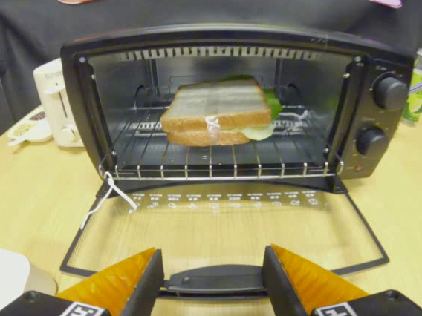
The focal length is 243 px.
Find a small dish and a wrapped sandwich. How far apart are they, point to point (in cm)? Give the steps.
Small dish: at (29, 130), depth ≈ 39.3 cm
Wrapped sandwich: at (215, 112), depth ≈ 21.3 cm
Difference in the image plane ≈ 38.8 cm
Depth difference = 39.3 - 21.3 = 18.0 cm
Distance = √(difference in the image plane² + depth difference²) = √(38.8² + 18.0²) = 42.8 cm
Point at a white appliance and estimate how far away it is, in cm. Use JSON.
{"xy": [54, 103], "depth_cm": 28.1}
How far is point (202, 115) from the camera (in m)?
0.21
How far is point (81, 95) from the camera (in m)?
0.19
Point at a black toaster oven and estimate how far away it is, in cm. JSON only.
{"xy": [365, 73], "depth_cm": 17.2}
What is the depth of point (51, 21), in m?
0.49
